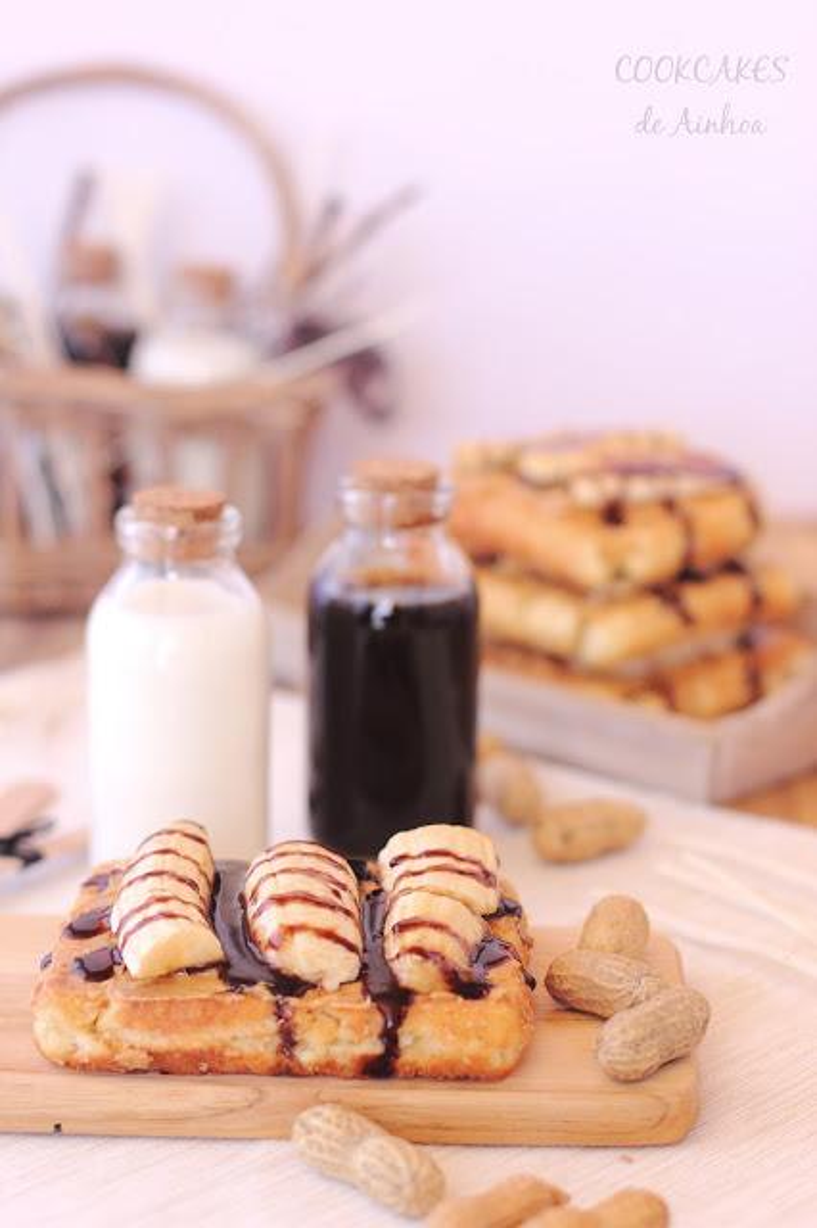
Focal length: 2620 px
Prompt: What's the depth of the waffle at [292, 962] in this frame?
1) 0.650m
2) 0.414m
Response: 1

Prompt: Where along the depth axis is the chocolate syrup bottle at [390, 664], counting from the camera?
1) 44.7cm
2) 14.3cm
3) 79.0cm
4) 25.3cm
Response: 3

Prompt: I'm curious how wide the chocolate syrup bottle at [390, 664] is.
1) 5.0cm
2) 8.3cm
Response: 1

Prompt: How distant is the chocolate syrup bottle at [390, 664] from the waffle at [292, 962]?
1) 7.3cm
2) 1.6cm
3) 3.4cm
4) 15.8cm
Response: 4

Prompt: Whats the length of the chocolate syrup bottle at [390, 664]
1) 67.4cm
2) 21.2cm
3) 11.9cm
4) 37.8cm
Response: 3

